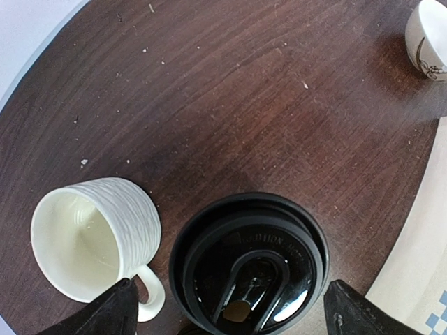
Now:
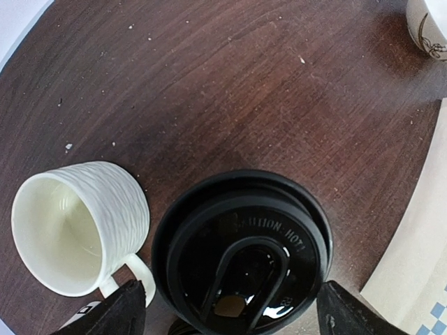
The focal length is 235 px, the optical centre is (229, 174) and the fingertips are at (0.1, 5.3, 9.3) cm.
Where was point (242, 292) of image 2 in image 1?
[248, 298]
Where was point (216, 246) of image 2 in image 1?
[227, 258]
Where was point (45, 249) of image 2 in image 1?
[61, 258]
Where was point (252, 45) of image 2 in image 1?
[259, 70]
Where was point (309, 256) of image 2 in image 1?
[307, 268]
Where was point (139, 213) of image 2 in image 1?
[152, 227]
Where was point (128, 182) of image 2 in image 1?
[142, 198]
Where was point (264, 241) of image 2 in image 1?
[268, 254]
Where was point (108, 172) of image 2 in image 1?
[124, 189]
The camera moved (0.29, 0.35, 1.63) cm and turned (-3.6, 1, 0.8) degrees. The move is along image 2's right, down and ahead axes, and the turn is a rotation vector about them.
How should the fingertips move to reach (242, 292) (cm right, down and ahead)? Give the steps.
Match in image 1: (248, 298)
Lens distortion: too large to triangulate
Estimated depth ≈ 9.6 cm
Right of the camera ≈ 0.6 cm
Down from the camera ≈ 5.2 cm
From the fingertips = (right, down, depth) - fingertips = (0.6, 5.2, 9.6) - (0.1, 5.3, 9.3) = (0.5, -0.1, 0.3) cm
Would closing now pinch that exact spot? yes
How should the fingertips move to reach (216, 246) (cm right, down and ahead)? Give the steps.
Match in image 1: (227, 258)
Lens distortion: small
Without the rotation = (227, 258) rotated by (3.6, -1, -0.8) degrees = (224, 242)
Shift in x = 224 - 216 = 8 px, too small to triangulate
Estimated depth ≈ 9.2 cm
Right of the camera = (x - centre x) · depth / focal length = (216 - 229) · 9.2 / 235 = -0.5 cm
Down from the camera = (y - centre y) · depth / focal length = (246 - 174) · 9.2 / 235 = 2.8 cm
From the fingertips = (right, down, depth) - fingertips = (-0.5, 2.8, 9.2) - (0.1, 5.3, 9.3) = (-0.6, -2.5, -0.1) cm
Would closing now pinch that exact spot? no
